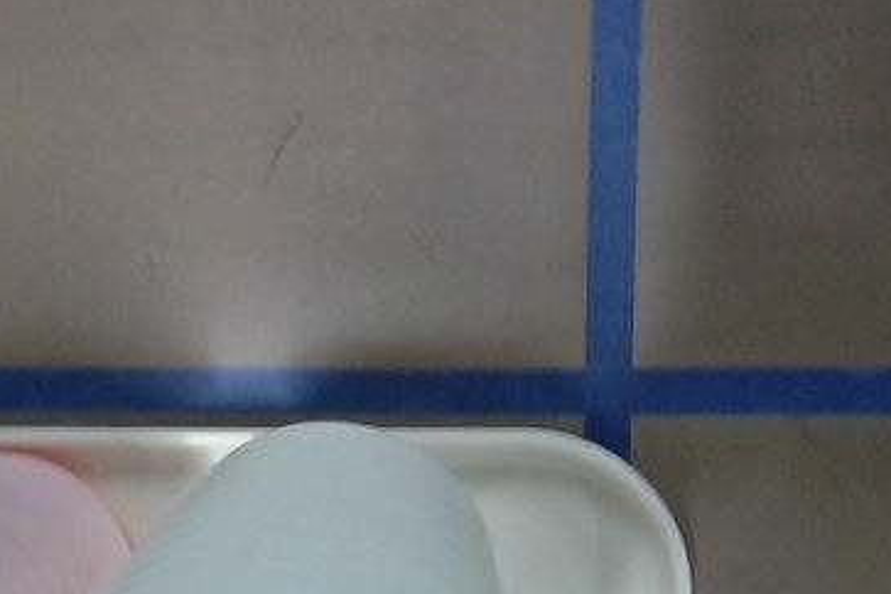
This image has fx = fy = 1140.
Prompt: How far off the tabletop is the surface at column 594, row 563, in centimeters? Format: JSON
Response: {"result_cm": 0.0}

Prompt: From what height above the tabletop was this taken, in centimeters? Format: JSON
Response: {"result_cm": 23.9}

